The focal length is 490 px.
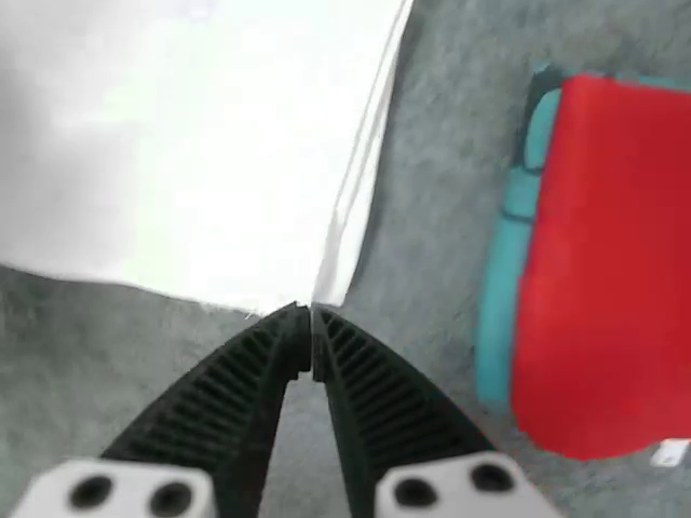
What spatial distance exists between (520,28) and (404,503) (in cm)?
18.3

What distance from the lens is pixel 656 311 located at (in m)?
0.182

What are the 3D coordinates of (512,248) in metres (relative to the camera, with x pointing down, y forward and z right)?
(-0.002, 0.202, 0.071)

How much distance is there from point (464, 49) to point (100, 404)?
23.6 centimetres

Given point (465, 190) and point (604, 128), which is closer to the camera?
point (604, 128)

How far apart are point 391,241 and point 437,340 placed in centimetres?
5.6

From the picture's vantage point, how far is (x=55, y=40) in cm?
19.0

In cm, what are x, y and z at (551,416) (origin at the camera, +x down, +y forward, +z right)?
(6.4, 19.4, 8.3)

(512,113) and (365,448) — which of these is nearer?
(365,448)

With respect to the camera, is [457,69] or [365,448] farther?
[457,69]

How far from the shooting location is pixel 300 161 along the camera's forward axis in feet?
0.672

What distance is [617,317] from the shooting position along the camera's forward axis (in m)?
0.183

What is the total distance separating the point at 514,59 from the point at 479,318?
10.9 centimetres

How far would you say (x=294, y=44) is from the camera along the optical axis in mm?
191

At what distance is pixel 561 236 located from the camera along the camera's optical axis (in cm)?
17.8

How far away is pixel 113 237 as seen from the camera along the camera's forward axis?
0.215m

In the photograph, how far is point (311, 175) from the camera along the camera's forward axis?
8.13 inches

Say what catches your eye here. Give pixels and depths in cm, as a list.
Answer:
- white shirt (195, 141): 20.3 cm
- folded teal shirt (507, 281): 20.5 cm
- folded red shirt (605, 260): 17.8 cm
